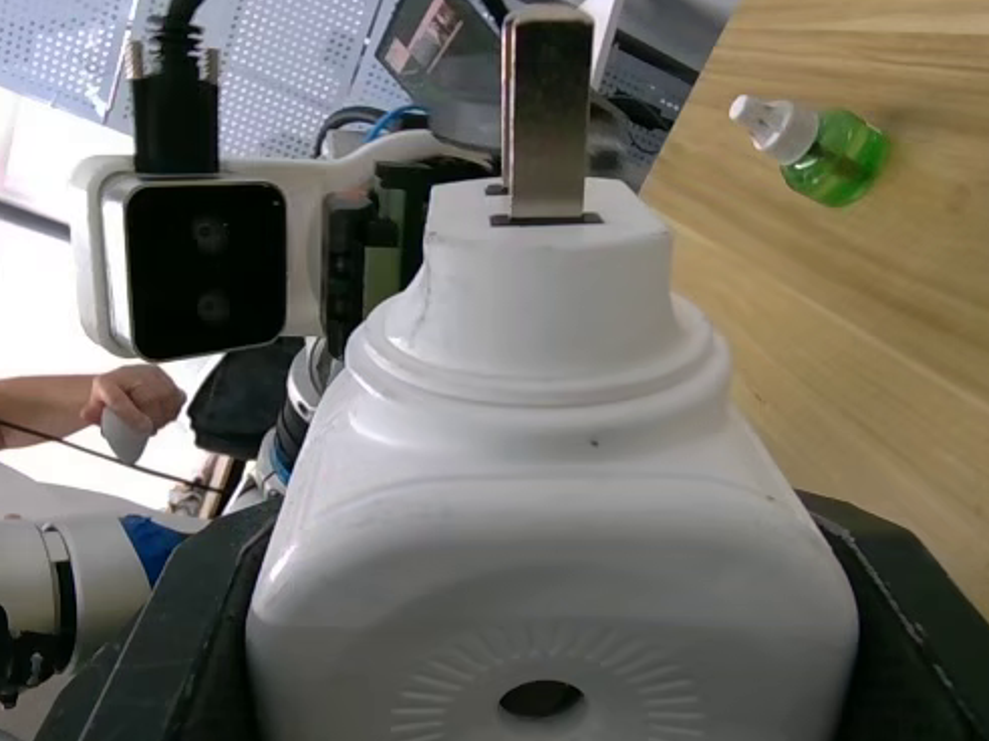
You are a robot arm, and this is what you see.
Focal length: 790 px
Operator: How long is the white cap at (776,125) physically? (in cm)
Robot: 4.5 cm.
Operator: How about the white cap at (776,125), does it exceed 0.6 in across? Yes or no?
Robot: Yes.
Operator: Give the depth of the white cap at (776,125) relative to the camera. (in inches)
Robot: 15.9 in.
